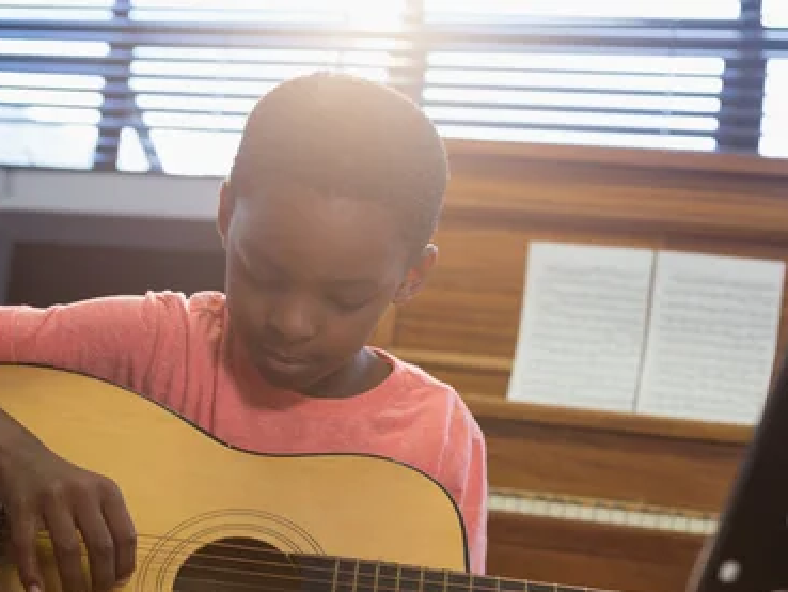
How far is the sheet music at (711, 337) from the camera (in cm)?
180.2
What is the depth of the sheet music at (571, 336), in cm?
183.0
